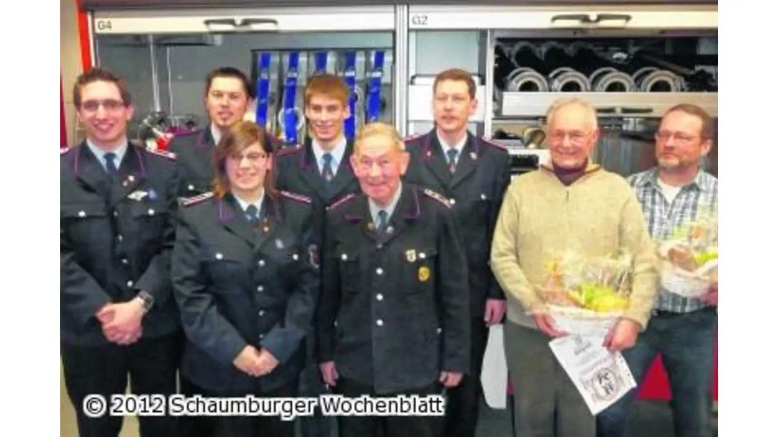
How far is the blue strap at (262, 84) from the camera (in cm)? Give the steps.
Edges: (263, 51), (261, 125)
True size ≈ 22.1 cm
Apparent size = √((263 − 261)² + (125 − 51)²) = 74 px
Focal length ≈ 730 px
Depth = focal length × true size ÷ apparent size = 730 × 22.1 ÷ 74 = 218.0 cm
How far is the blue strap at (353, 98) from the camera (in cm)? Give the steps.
Edges: (349, 51), (351, 138)
True size ≈ 25.6 cm
Apparent size = √((351 − 349)² + (138 − 51)²) = 87 px
Depth = focal length × true size ÷ apparent size = 730 × 25.6 ÷ 87 = 214.8 cm
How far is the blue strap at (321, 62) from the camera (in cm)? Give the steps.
Edges: (321, 51), (320, 73)
True size ≈ 6.9 cm
Apparent size = √((321 − 320)² + (73 − 51)²) = 22 px
Depth = focal length × true size ÷ apparent size = 730 × 6.9 ÷ 22 = 229.0 cm
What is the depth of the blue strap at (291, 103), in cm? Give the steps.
Edges: (291, 51), (289, 142)
True size ≈ 27.2 cm
Apparent size = √((291 − 289)² + (142 − 51)²) = 91 px
Depth = focal length × true size ÷ apparent size = 730 × 27.2 ÷ 91 = 218.2 cm
